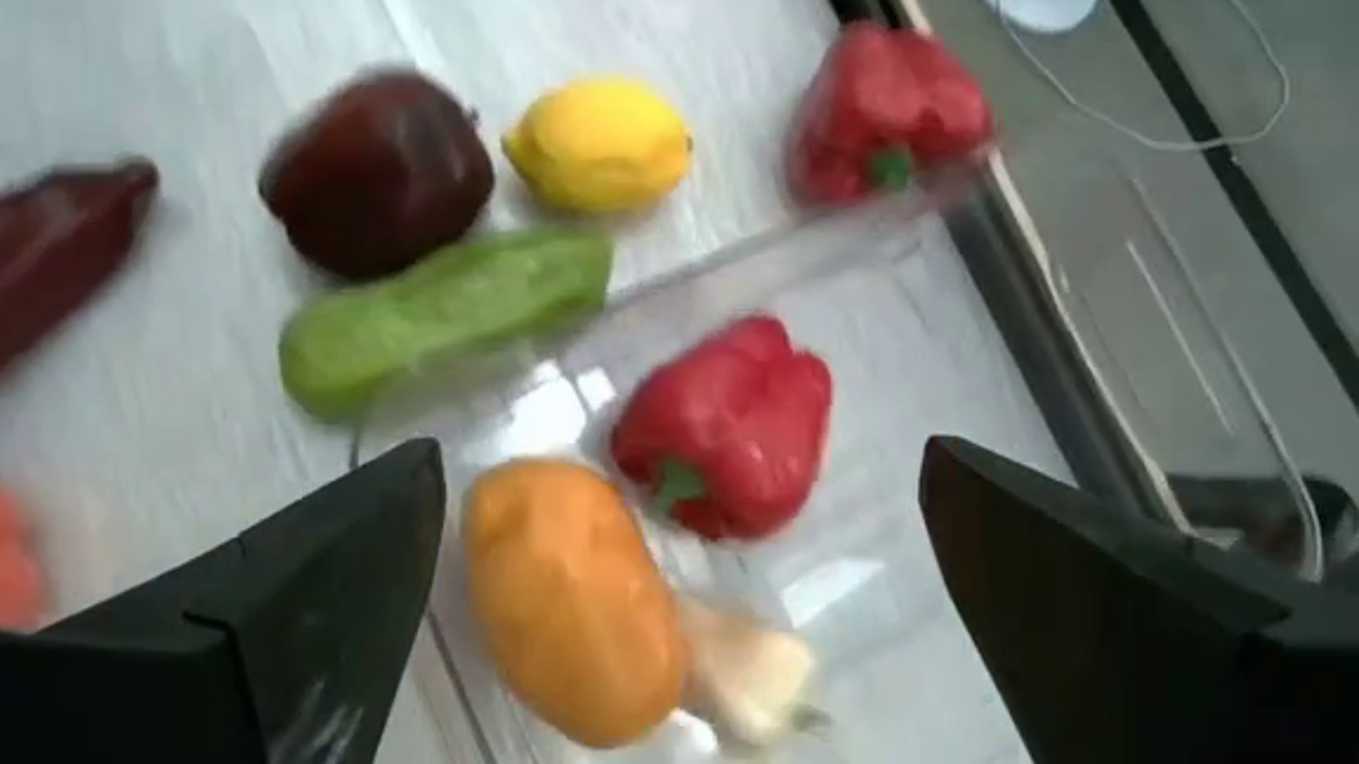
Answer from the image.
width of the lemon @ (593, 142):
0.050 m
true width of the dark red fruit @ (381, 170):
0.075 m
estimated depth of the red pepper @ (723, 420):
0.245 m
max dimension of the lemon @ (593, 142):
0.072 m
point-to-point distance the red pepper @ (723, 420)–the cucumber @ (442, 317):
0.100 m
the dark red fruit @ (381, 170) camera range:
0.245 m
